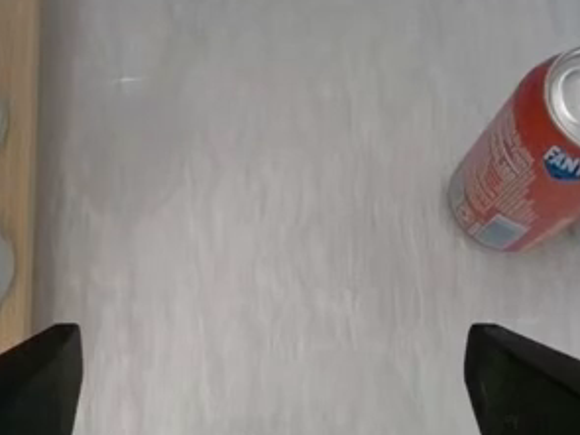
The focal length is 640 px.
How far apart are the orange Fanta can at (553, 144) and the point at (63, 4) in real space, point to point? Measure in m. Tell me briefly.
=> Estimated: 0.323 meters.
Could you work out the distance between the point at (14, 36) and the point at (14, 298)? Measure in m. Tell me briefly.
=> Just about 0.159 meters.
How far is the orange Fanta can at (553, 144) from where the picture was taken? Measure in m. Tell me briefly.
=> Roughly 0.283 meters.
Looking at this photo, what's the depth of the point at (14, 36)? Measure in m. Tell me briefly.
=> Somewhere near 0.361 meters.
